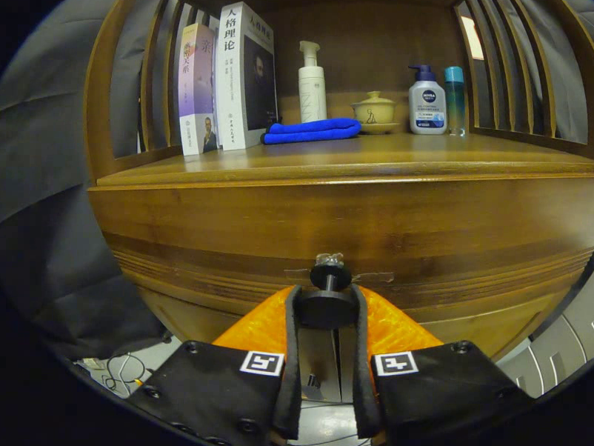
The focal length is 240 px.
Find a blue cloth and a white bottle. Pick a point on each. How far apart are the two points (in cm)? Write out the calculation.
Blue cloth: pixel (341, 127), depth ~ 32.9 cm
White bottle: pixel (426, 92), depth ~ 34.3 cm
Offset across the image ~ 16.4 cm
Depth offset = 34.3 - 32.9 = 1.4 cm
Distance = sqrt(offset across the image**2 + depth offset**2) = sqrt(16.4**2 + 1.4**2) = 16.5 cm
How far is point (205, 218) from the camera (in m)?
0.156
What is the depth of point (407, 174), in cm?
13.7
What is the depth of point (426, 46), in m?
0.392
